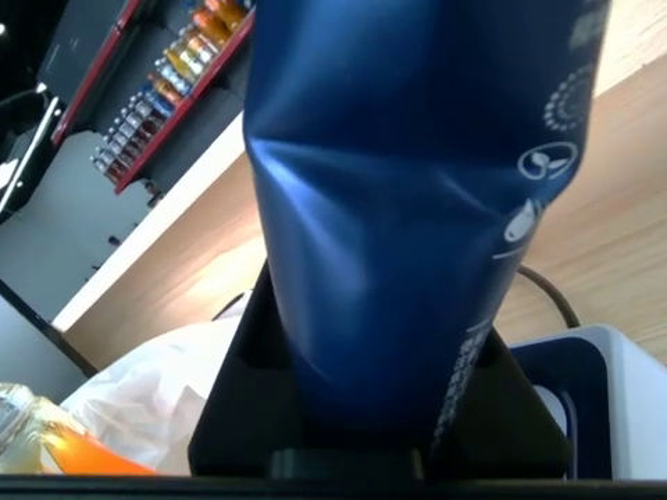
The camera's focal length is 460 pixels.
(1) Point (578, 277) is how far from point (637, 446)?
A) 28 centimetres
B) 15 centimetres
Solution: B
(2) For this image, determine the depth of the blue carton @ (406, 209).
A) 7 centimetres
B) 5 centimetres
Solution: B
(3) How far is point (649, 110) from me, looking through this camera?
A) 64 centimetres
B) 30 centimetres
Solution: B
